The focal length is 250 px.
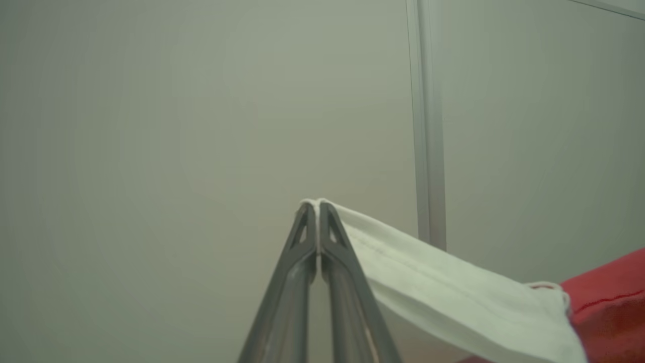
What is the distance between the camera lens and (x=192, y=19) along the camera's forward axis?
0.349 m

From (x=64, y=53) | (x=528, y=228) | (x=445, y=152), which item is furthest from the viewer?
(x=528, y=228)

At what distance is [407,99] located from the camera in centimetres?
43.2

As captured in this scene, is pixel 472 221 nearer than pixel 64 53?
No

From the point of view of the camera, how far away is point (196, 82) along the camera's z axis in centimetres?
36.7

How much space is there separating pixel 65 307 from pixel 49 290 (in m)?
0.033

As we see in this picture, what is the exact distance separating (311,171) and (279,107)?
0.382 feet

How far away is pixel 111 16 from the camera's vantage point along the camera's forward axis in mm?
322

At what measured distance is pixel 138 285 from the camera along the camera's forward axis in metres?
0.368

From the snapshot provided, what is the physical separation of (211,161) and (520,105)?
0.609 meters

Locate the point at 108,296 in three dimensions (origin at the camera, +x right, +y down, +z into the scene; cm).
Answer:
(-32.1, 15.4, 35.6)

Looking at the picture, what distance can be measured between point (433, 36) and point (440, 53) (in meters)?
0.031

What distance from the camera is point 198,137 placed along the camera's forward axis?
38.1 cm

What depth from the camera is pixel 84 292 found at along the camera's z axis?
0.347 m

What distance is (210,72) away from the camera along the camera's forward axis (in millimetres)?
370

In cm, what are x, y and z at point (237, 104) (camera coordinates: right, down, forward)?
(-13.4, -14.1, 38.7)

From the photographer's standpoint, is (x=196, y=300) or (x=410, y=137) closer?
(x=196, y=300)

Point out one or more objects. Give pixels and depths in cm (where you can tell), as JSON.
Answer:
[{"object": "garment", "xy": [444, 292]}, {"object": "pale wall", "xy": [151, 125], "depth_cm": 36.1}]
